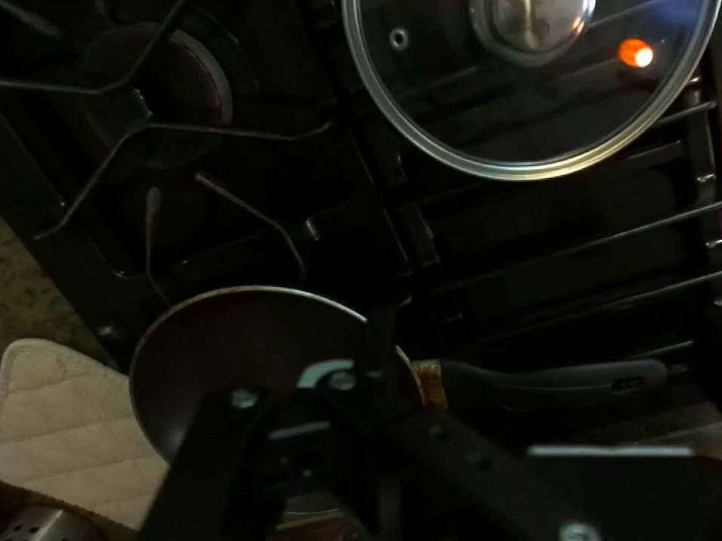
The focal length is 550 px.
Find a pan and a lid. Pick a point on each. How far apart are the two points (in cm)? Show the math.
Pan: pixel (227, 341), depth ≈ 38.7 cm
Lid: pixel (532, 98), depth ≈ 31.8 cm
Gap in the image plane ≈ 25.1 cm
Depth gap = 38.7 - 31.8 = 6.9 cm
Total distance = √(gap in the image plane² + depth gap²) = √(25.1² + 6.9²) = 26.0 cm
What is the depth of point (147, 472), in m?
0.538
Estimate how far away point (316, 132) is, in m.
0.327
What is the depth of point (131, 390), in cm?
37.1
